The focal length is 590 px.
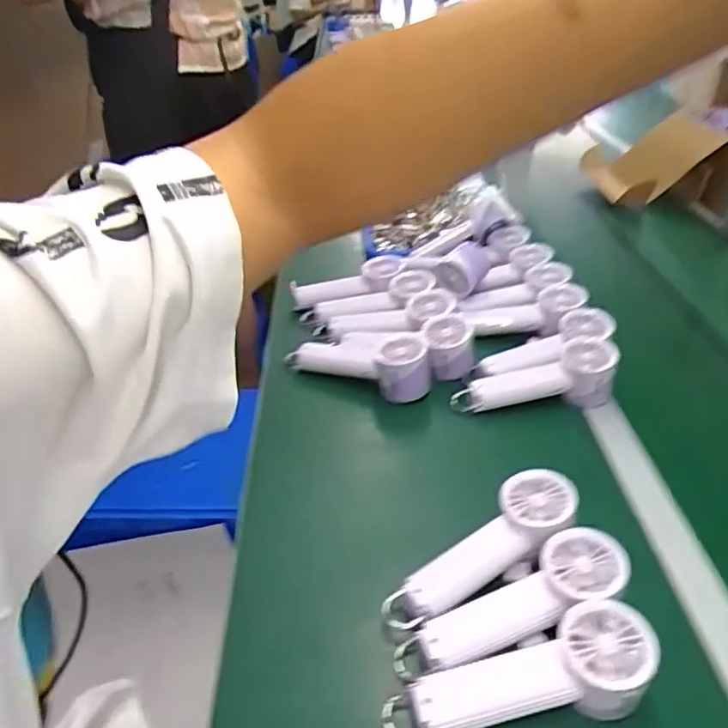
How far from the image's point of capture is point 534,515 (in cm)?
52.7

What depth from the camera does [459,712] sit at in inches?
16.50

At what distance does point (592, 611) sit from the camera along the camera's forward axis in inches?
17.51

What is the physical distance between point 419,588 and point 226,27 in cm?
99.6

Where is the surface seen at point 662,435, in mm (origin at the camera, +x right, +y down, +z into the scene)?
(448, 108, 891)

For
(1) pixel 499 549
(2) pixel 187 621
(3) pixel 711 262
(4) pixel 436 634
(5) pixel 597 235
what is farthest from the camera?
(2) pixel 187 621

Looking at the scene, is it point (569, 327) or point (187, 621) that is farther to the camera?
point (187, 621)

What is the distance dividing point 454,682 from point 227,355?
308 mm

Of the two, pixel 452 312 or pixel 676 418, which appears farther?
pixel 676 418

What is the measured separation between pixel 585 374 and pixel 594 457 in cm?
10.3

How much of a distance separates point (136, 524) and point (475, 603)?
2.889ft

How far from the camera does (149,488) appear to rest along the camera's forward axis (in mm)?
1153

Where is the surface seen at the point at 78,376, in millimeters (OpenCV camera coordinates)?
(-119, 5, 248)

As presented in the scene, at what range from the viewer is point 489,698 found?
1.378ft

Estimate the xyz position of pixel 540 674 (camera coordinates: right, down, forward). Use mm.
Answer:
(126, 222, 424)

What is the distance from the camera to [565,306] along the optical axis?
791mm

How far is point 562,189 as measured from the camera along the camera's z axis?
1.524 metres

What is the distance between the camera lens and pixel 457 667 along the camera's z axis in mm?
446

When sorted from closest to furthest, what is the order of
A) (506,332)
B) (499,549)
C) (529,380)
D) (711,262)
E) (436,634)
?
(436,634)
(499,549)
(529,380)
(506,332)
(711,262)

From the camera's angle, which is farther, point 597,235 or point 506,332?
point 597,235

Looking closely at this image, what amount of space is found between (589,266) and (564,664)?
0.761m

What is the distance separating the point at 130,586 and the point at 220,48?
1.069 m

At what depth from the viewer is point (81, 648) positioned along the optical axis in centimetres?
118.5
